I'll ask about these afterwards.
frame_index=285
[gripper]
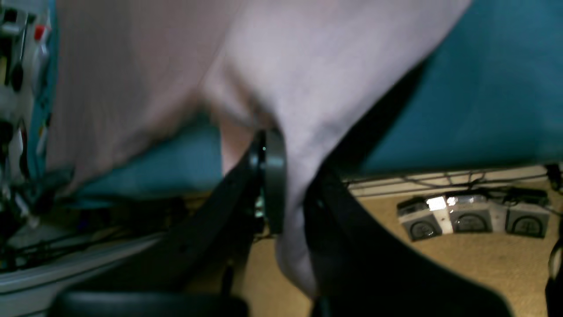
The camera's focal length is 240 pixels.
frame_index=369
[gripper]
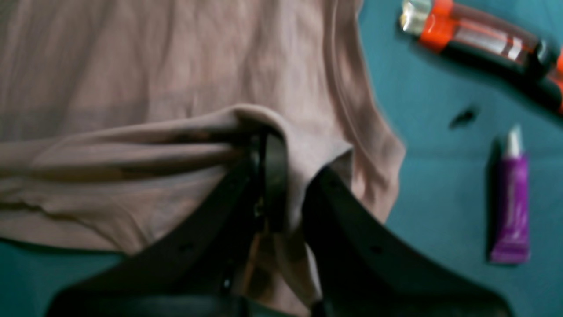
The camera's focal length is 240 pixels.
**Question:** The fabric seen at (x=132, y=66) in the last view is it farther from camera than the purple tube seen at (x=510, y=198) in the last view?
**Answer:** Yep.

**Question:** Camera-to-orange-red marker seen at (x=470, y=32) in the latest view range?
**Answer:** About 17.4 cm.

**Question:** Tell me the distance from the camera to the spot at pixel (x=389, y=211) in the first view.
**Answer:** About 93.4 cm.

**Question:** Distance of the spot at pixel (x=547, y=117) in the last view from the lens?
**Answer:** About 17.4 cm.

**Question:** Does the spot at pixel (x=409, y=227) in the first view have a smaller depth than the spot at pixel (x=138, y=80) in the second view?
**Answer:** Nope.

